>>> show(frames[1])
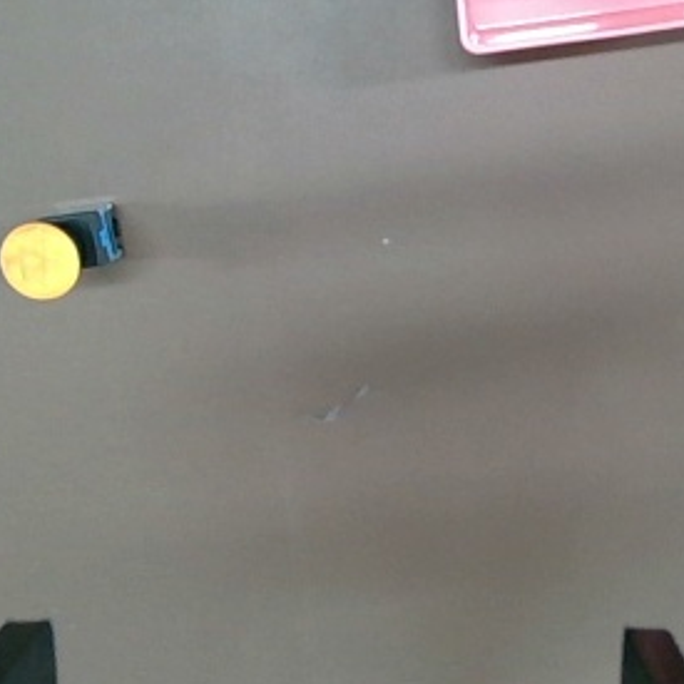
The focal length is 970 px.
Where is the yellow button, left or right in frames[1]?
Left
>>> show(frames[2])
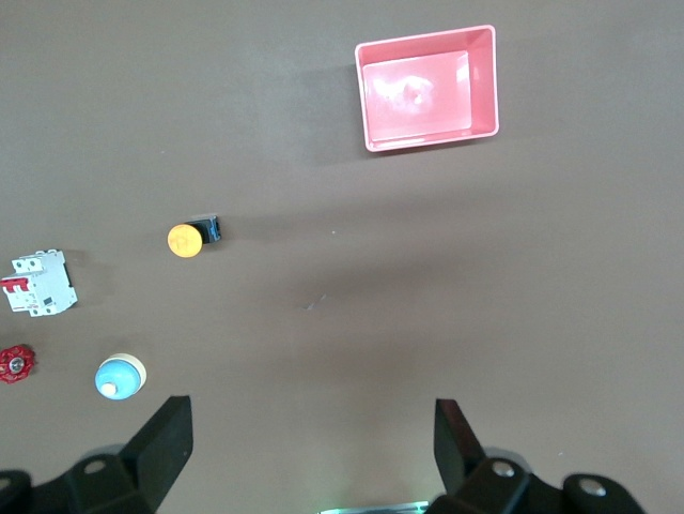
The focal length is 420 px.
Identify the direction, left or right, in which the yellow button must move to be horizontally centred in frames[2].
Right
